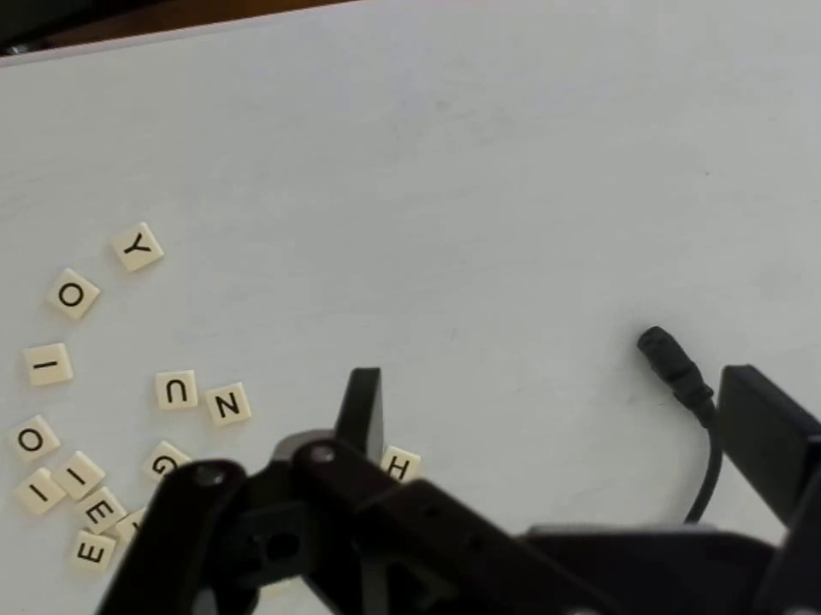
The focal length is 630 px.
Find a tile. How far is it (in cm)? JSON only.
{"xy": [45, 357], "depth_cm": 30.3}
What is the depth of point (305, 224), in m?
0.312
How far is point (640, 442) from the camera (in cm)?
34.6
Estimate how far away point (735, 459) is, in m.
0.153
